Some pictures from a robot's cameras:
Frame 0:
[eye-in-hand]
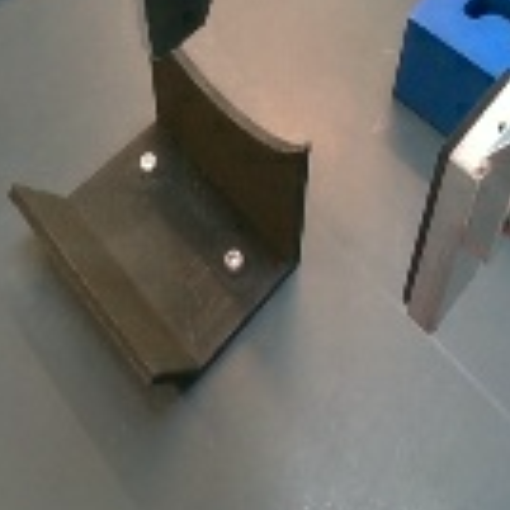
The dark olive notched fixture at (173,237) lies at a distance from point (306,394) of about 102 mm.
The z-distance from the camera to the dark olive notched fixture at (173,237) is 341 mm.
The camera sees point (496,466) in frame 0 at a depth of 290 mm.
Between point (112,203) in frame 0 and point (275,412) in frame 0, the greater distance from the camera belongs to point (112,203) in frame 0.
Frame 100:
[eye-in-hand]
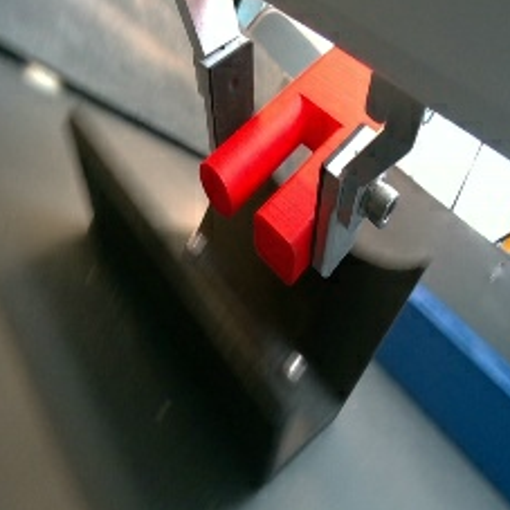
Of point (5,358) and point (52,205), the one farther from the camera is point (52,205).
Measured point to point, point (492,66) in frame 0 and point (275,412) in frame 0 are 197 mm apart.
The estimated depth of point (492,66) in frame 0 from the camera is 344 mm.
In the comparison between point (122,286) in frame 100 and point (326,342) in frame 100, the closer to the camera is point (122,286) in frame 100.
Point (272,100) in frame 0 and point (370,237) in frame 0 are 103 mm apart.
